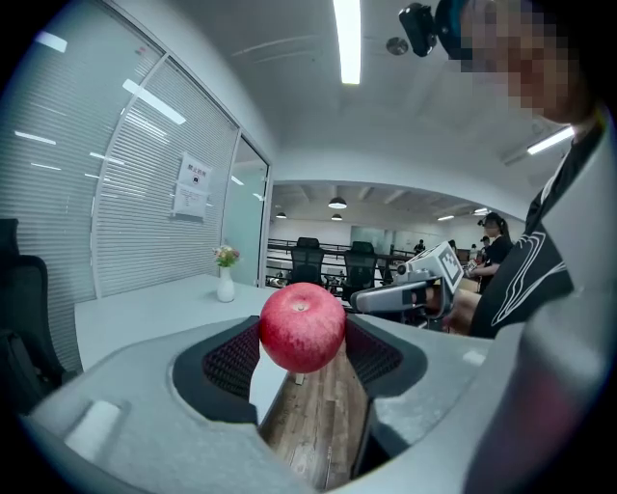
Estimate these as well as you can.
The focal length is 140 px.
What depth would a depth sensor at the camera report for point (230, 206)? Answer: That's 159 cm.
What is the depth value of point (174, 293)? Answer: Approximately 68 cm.
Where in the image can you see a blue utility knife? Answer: This image doesn't seem to have a blue utility knife in it.
Locate the apple with one point. Answer: (301, 327)
